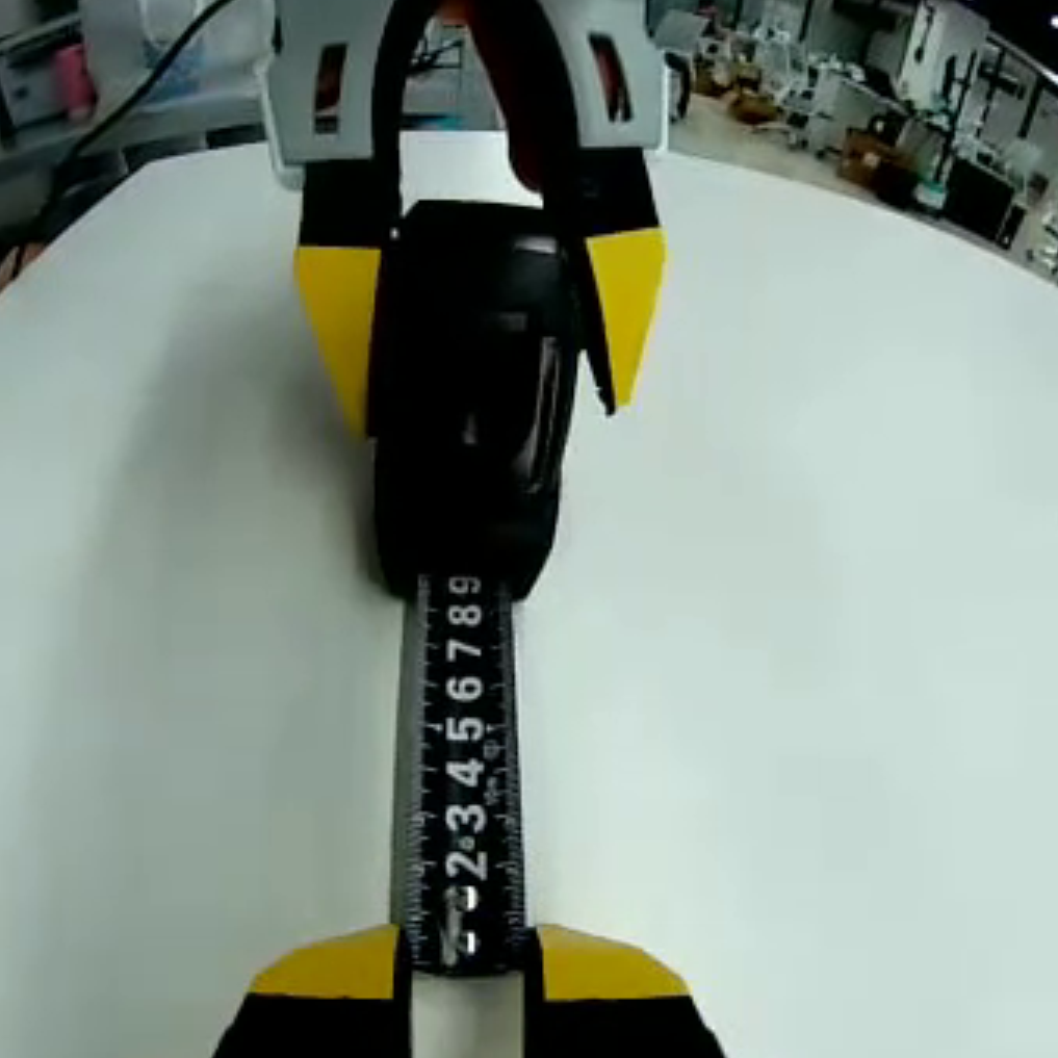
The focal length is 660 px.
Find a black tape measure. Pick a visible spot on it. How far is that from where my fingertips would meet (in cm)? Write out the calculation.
Where the fingertips would meet: pixel (499, 920), depth ≈ 12.5 cm
Black tape measure: pixel (463, 925), depth ≈ 11.5 cm
Ahead = object depth − fingertip depth = 11.5 − 12.5 = -1.0 cm
Right of the fingertips ≈ -0.7 cm
Down from the fingertips ≈ -0.4 cm
Total distance = √(ahead² + right² + down²) = √((-1.0)² + (-0.7)² + (-0.4)²) = 1.3 cm
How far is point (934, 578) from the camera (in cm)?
19.1
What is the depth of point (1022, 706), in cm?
16.3
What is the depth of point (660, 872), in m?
0.135
